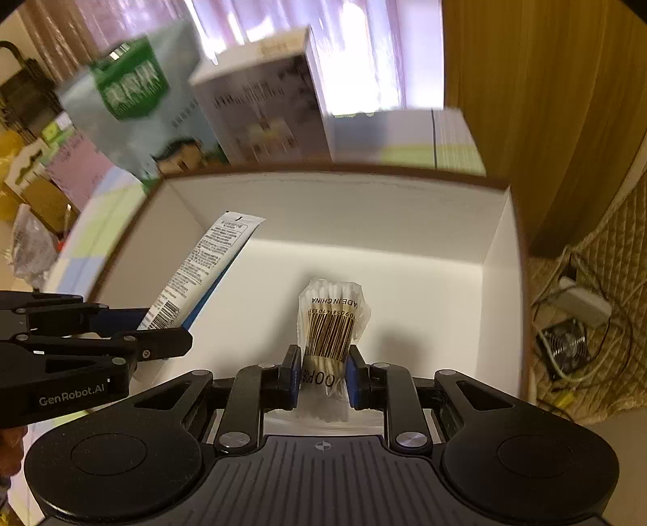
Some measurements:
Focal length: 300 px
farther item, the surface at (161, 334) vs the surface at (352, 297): surface at (161, 334)
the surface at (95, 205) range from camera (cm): 51.6
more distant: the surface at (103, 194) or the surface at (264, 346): surface at (103, 194)
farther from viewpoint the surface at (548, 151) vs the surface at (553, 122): surface at (548, 151)
